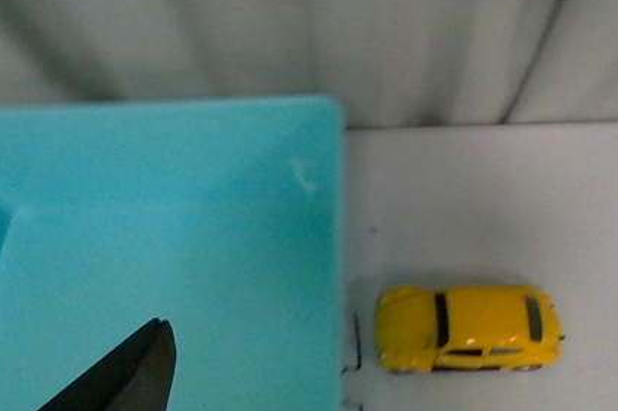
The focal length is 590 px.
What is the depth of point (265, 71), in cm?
35.6
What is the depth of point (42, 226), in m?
0.390
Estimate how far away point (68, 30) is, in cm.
32.4
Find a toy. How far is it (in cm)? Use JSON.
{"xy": [469, 328], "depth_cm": 30.9}
